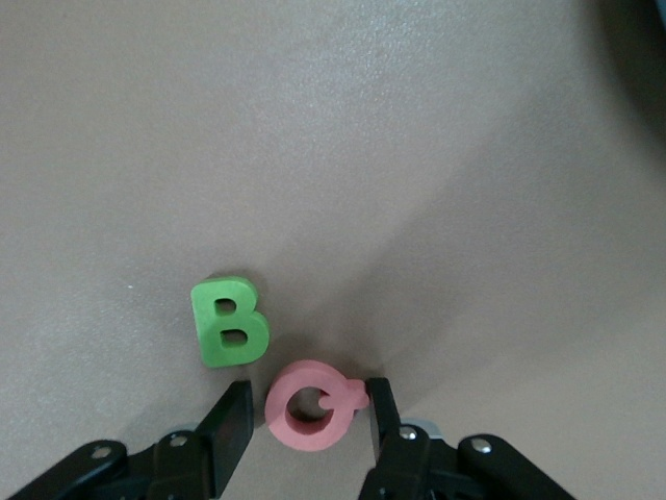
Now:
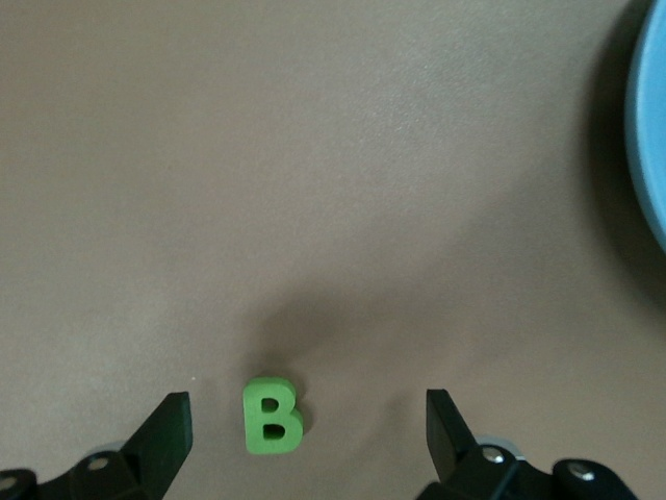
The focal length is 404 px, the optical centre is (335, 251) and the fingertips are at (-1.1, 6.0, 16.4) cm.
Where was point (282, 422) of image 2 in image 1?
[242, 327]
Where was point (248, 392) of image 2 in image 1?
[197, 293]
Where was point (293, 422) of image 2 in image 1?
[257, 325]
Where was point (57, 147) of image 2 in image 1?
out of view
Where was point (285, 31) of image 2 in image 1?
out of view
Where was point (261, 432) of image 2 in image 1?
[218, 340]
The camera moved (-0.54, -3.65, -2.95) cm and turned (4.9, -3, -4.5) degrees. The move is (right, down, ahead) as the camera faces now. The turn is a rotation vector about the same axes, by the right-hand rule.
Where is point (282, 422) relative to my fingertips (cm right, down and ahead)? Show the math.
Same point in image 1: (242, 327)
Lens distortion: small
Corrected for the turn = (242, 327) rotated by (-4.9, 3, 4.5) degrees = (255, 356)
Shift in y = 356 - 422 = -66 px
Pixels from centre = 356 - 251 = 105 px
Depth = (focal length * move down - pixels from centre * move ahead) / shift = (404 * (-3.65) - 105 * (-2.95)) / (-66) = (-1474.6 - (-309.75)) / (-66) = -1164.85 / (-66) = 17.6 cm
Right of the camera = (x - centre x) * depth / focal length = (282 - 335) * 17.6 / 404 = -2.3 cm
Down from the camera = (y - centre y) * depth / focal length = (422 - 251) * 17.6 / 404 = 7.4 cm
Offset = (right, down, depth) - fingertips = (-2.3, 7.4, 17.6) - (-1.1, 6.0, 16.4) = (-1.2, 1.4, 1.2) cm
Between the fingers? maybe
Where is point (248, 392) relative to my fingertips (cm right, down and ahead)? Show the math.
Same point in image 1: (197, 293)
Lens distortion: small
Corrected for the turn = (197, 293) rotated by (-4.9, 3, 4.5) degrees = (215, 317)
Shift in y = 317 - 392 = -75 px
Pixels from centre = 317 - 251 = 66 px
Depth = (focal length * move down - pixels from centre * move ahead) / shift = (404 * (-3.65) - 66 * (-2.95)) / (-75) = (-1474.6 - (-194.7)) / (-75) = -1279.9 / (-75) = 17.1 cm
Right of the camera = (x - centre x) * depth / focal length = (248 - 335) * 17.1 / 404 = -3.7 cm
Down from the camera = (y - centre y) * depth / focal length = (392 - 251) * 17.1 / 404 = 6.0 cm
Offset = (right, down, depth) - fingertips = (-3.7, 6.0, 17.1) - (-1.1, 6.0, 16.4) = (-2.6, 0.0, 0.7) cm
Between the fingers? maybe
